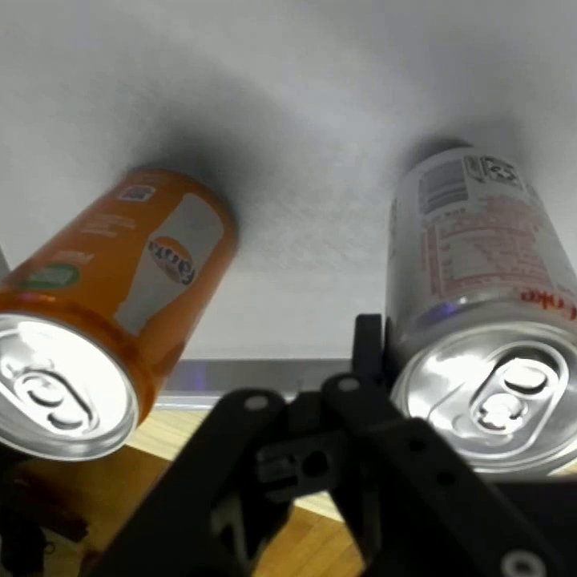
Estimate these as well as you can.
(1) If the aim is to nudge the silver can seen at <494, 335> so it ends up nearer the orange can seen at <67, 345>, should the gripper contact the silver can seen at <494, 335> on its right or left side from the camera's perspective? Answer in JSON.
Solution: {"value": "right"}
(2) If the image were rotated by 180 degrees, would the orange can seen at <67, 345> lie to the right or left of the silver can seen at <494, 335>? Answer in JSON.
Solution: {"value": "right"}
